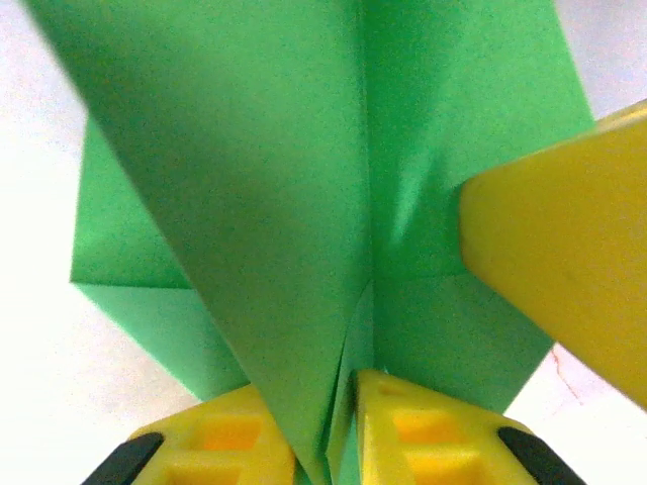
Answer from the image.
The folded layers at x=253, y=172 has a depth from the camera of 2 in.
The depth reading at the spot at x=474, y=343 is 3 in.
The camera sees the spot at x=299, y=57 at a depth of 2 in.
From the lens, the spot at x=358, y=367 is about 3 in away.
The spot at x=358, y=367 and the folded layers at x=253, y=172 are 2 in apart.
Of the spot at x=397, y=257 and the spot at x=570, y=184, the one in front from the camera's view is the spot at x=570, y=184.
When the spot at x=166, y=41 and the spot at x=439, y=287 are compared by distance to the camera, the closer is the spot at x=166, y=41.
